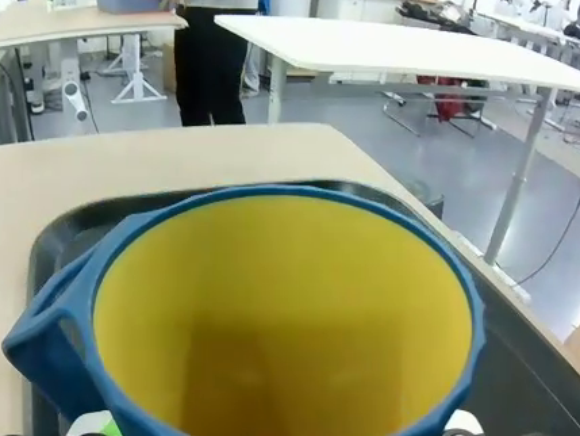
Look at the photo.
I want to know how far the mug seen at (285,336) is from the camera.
14 centimetres.
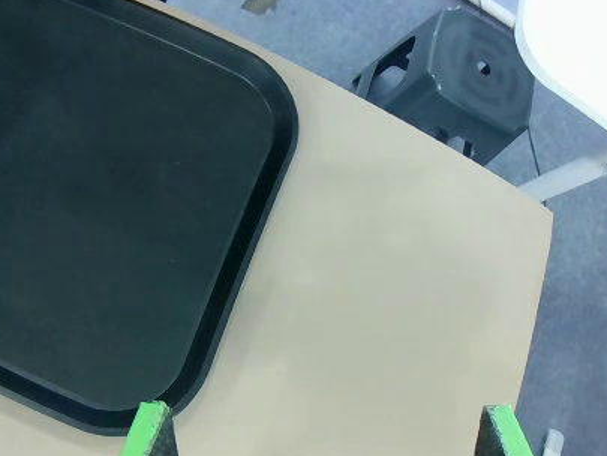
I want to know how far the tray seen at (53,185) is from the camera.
32 centimetres.
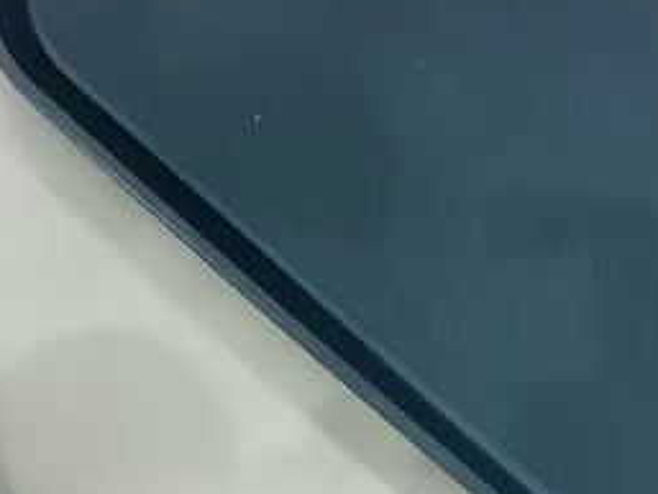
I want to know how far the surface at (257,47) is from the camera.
27 centimetres.
